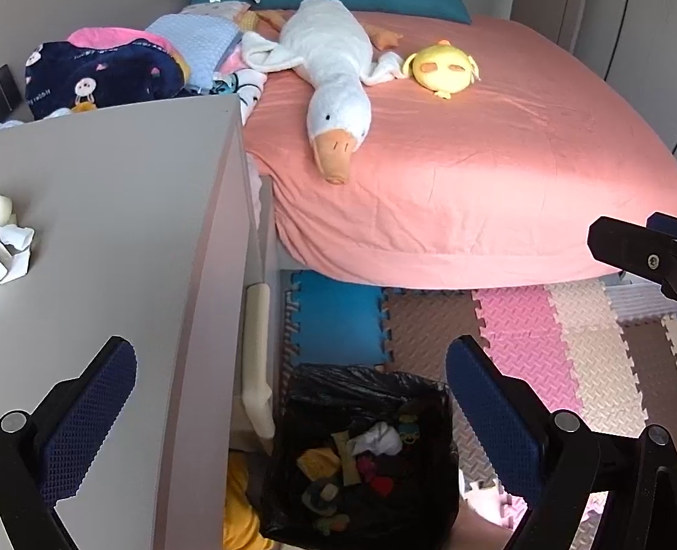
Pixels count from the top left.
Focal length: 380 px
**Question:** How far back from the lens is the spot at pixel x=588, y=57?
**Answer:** 186.1 cm

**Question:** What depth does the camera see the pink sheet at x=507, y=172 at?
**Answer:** 81.6 cm

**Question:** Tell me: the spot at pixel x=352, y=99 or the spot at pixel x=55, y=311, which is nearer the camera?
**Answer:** the spot at pixel x=55, y=311

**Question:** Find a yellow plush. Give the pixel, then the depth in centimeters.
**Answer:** x=442, y=67, 92.7 cm

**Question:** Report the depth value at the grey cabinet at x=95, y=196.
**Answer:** 24.7 cm

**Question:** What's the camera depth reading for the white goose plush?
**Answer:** 82.7 cm

